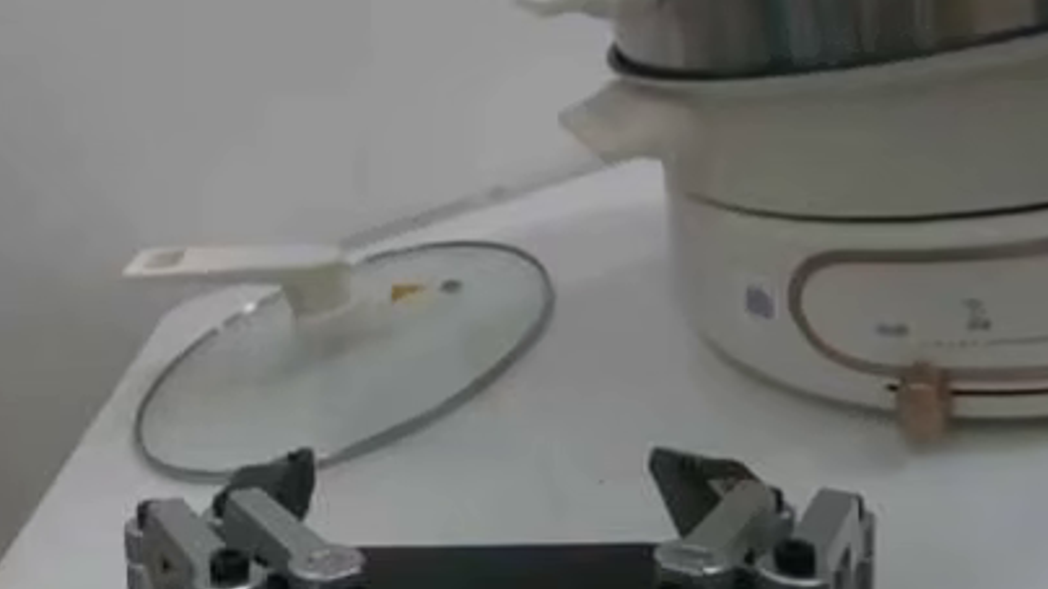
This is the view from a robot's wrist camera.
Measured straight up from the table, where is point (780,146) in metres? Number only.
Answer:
0.124
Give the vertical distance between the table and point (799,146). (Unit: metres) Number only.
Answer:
0.124
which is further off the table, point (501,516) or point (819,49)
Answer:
point (819,49)
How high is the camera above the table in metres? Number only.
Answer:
0.235
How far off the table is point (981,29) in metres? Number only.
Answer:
0.155
